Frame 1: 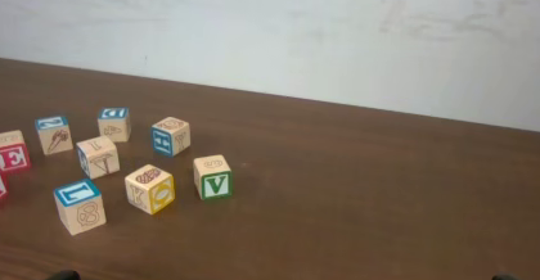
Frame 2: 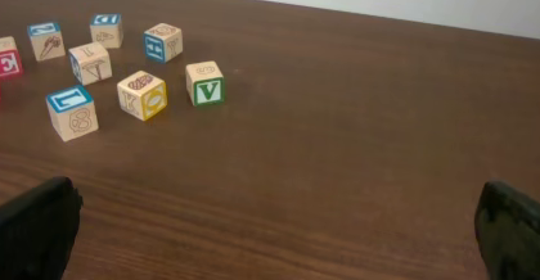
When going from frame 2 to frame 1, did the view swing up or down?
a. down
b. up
b.
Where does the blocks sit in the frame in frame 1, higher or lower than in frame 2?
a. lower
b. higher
a.
